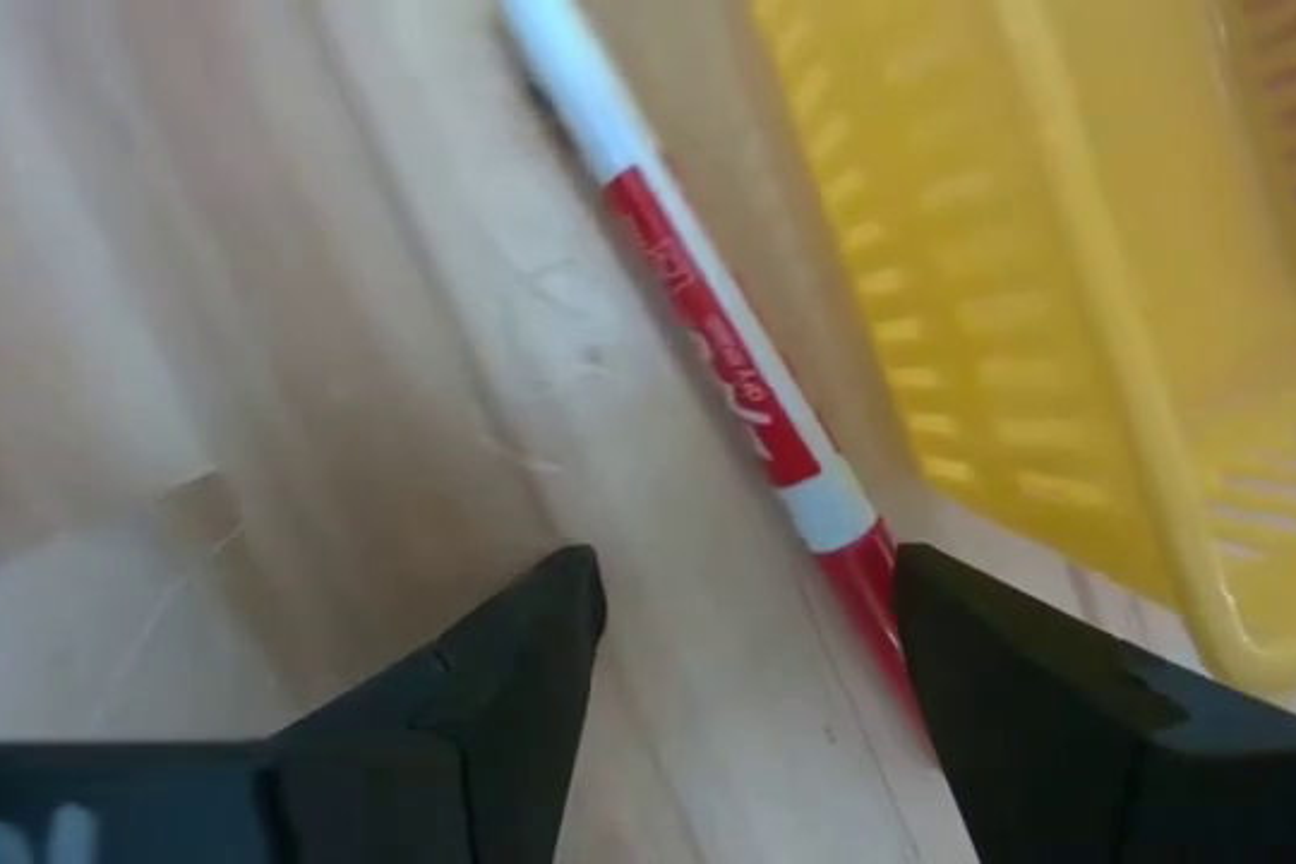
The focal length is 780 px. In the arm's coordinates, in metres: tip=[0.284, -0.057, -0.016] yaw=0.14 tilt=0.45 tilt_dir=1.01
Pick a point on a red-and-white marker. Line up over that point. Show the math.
Red-and-white marker: at (728, 385)
Spot straight below the gripper: (734, 563)
Gap right in the image: about -0.002 m
Gap up in the image: about 0.026 m
Image right, in the arm's axes = (cos(yaw), sin(yaw)) = (cos(0.14), sin(0.14)) = (0.990, 0.140)
Image up, in the arm's axes = (-sin(yaw), cos(yaw)) = (-0.140, 0.990)
Move = gap right * image right + gap up * image up = -0.002 * (0.990, 0.140) + 0.026 * (-0.140, 0.990) = (-0.006, 0.025) m
Target = tip + move = (0.284, -0.057) + (-0.006, 0.025) = (0.278, -0.032) m
Distance to move = sqrt((-0.006)^2 + 0.025^2) = 0.026 m
Lined up already (within 0.02 m)? 0.026 >= 0.02, so no
